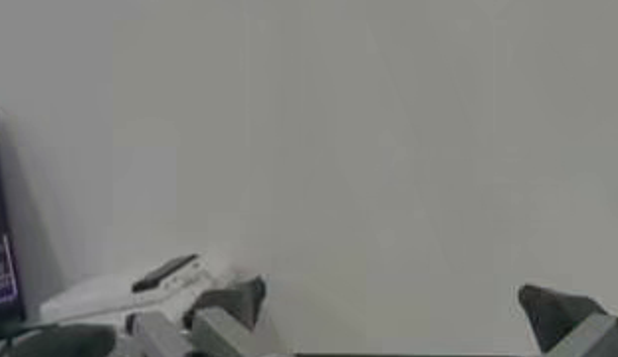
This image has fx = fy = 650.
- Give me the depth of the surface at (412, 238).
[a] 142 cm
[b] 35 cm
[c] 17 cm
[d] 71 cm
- d
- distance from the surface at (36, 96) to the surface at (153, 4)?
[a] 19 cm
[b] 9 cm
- a
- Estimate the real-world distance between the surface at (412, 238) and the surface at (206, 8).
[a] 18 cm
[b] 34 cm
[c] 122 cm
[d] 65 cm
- b
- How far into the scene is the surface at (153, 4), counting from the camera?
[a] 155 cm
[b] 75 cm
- b
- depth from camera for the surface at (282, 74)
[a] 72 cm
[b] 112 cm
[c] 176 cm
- a
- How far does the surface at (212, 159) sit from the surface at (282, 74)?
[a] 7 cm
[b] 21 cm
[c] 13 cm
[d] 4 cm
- c
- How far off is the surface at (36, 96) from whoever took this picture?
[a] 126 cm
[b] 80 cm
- b
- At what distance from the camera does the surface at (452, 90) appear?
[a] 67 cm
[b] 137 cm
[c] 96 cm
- a
